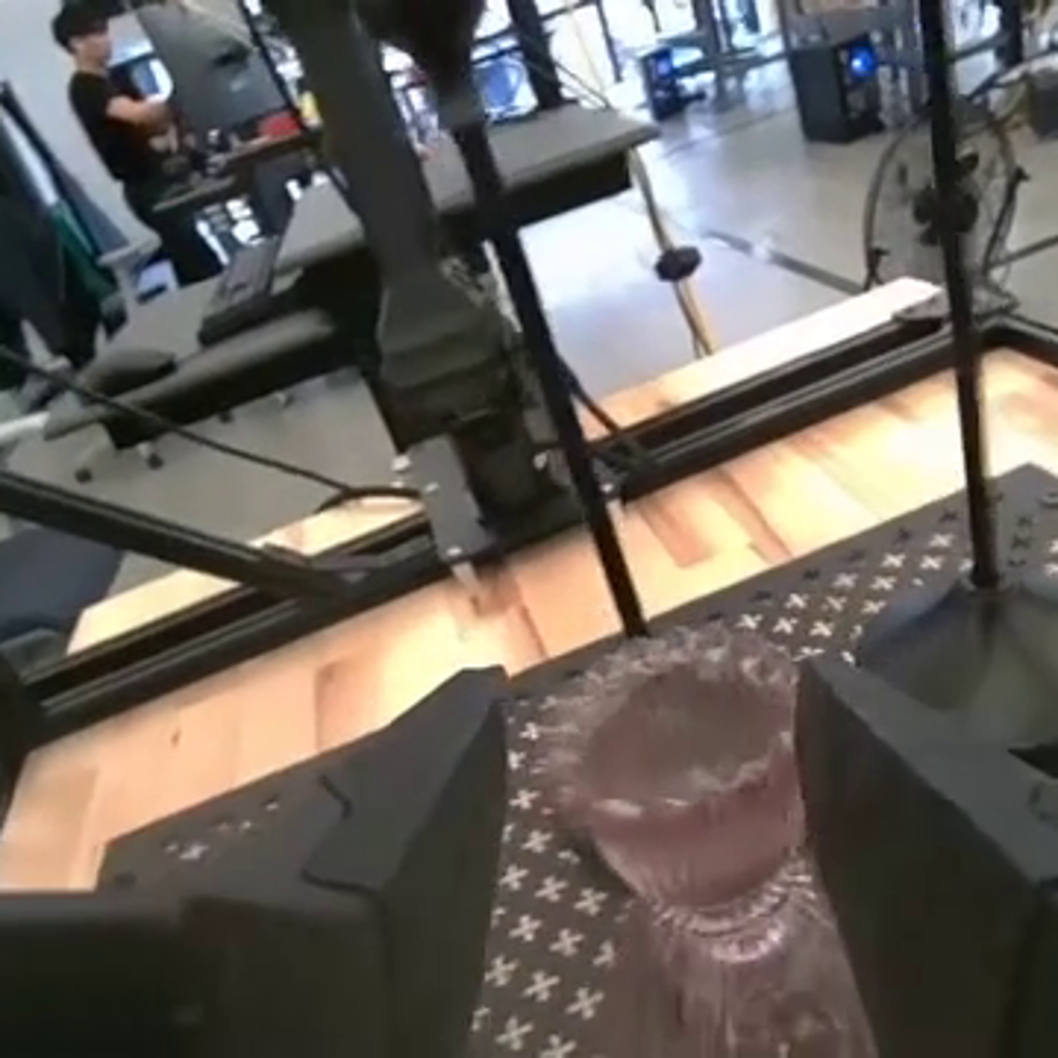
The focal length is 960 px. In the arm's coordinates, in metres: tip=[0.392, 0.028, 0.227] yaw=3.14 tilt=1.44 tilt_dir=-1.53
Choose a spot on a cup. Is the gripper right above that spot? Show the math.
Cup: at (674, 792)
Going straight down, the gripper lands at: (728, 889)
Offset right in the picture ≈ -0.004 m
Offset up in the picture ≈ 0.009 m
Picture right, in the arm's axes = (cos(yaw), sin(yaw)) = (cos(3.14), sin(3.14)) = (-1.000, 0.002)
Picture up, in the arm's axes = (-sin(yaw), cos(yaw)) = (-0.002, -1.000)
Move = offset right * picture right + offset up * picture up = -0.004 * (-1.000, 0.002) + 0.009 * (-0.002, -1.000) = (0.004, -0.009) m
Target = tip + move = (0.392, 0.028) + (0.004, -0.009) = (0.396, 0.019) m
Length of the move = sqrt(0.004^2 + (-0.009)^2) = 0.010 m
Lined up (within 0.02 m)? 0.010 < 0.02, so yes
